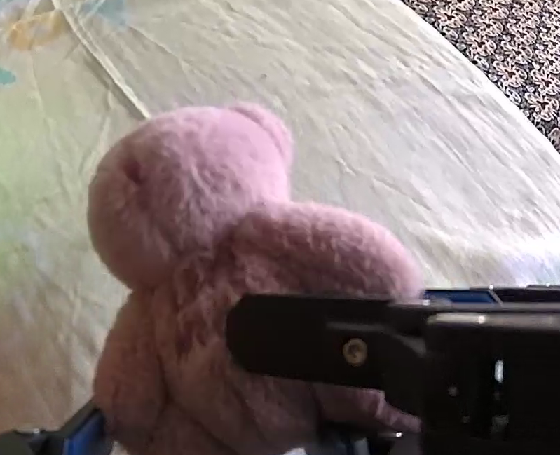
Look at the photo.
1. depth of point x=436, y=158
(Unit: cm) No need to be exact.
26 cm
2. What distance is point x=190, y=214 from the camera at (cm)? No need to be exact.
13 cm
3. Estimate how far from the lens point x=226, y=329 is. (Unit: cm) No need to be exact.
12 cm
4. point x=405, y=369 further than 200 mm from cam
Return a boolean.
false
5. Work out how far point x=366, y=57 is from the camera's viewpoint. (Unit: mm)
296 mm
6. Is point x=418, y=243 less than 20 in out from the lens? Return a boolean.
true
